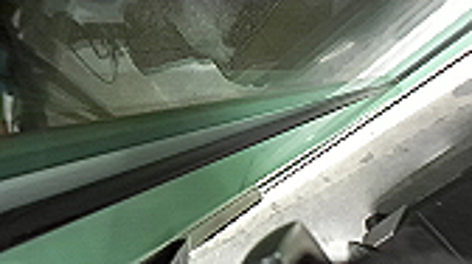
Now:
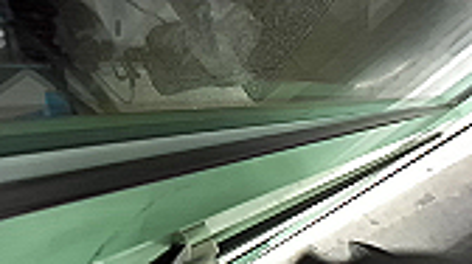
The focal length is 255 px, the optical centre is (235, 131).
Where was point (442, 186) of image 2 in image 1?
[380, 147]
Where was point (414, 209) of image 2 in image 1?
[358, 167]
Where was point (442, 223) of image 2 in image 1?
[378, 176]
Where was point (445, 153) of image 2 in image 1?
[384, 120]
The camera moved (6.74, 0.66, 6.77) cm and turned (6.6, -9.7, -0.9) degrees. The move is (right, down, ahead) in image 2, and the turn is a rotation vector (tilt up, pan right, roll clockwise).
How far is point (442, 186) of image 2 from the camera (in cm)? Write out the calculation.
Match in image 1: (380, 147)
Lens distortion: small
Without the rotation = (380, 147) rotated by (-6.6, 9.7, 0.9) degrees = (446, 184)
Shift in x = 446 − 442 = 4 px, too small to triangulate
Depth by eye ≈ 79.2 cm
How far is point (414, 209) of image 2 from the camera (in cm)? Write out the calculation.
Match in image 1: (358, 167)
Lens distortion: small
Without the rotation = (358, 167) rotated by (-6.6, 9.7, 0.9) degrees = (420, 206)
Shift in x = 420 − 414 = 6 px, too small to triangulate
Depth by eye ≈ 85.9 cm
